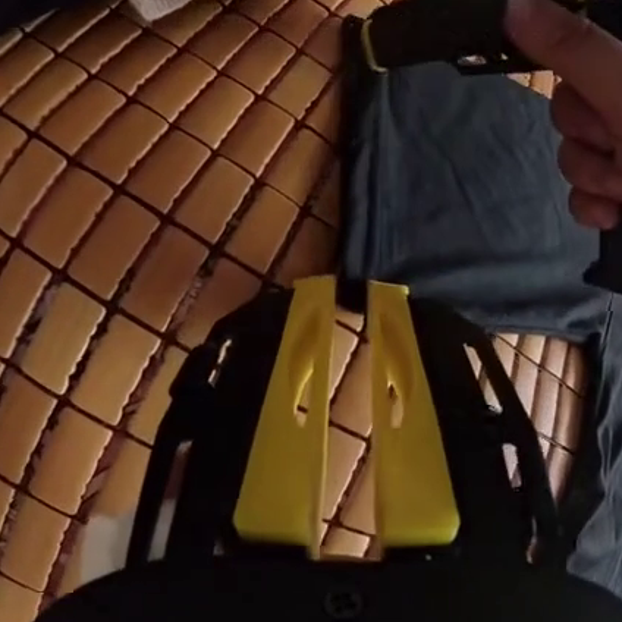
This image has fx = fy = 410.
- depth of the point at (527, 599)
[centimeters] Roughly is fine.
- Roughly 4 cm from the viewpoint.
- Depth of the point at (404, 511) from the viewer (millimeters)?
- 64 mm.
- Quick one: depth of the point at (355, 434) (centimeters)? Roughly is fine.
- 21 cm from the camera.
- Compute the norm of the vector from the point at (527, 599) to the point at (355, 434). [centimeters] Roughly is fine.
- I'd say 16 cm.
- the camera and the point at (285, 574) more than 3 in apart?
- nope
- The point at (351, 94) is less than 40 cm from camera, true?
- yep
